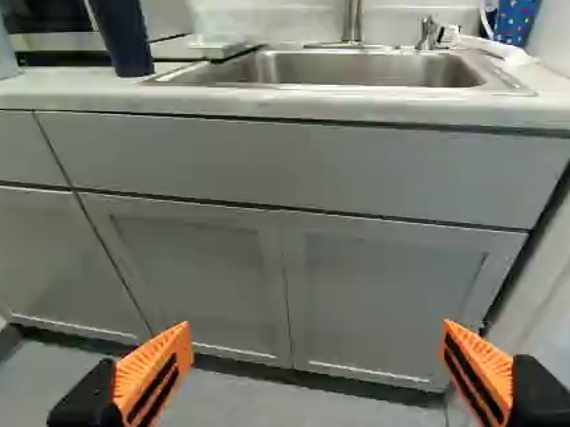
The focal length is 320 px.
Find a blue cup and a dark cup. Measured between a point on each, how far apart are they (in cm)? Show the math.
Blue cup: pixel (518, 9), depth ≈ 66.2 cm
Dark cup: pixel (118, 15), depth ≈ 52.1 cm
Difference in the image plane ≈ 78.1 cm
Depth difference = 66.2 - 52.1 = 14.1 cm
Total distance = sqrt(difference in the image plane^2 + depth difference^2) = sqrt(78.1^2 + 14.1^2) = 79.4 cm
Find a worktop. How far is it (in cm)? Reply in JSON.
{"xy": [11, 90], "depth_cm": 54.3}
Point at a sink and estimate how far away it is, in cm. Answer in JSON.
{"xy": [353, 70], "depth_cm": 82.5}
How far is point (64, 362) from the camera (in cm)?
103.0
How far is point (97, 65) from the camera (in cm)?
67.0
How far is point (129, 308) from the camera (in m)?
0.929
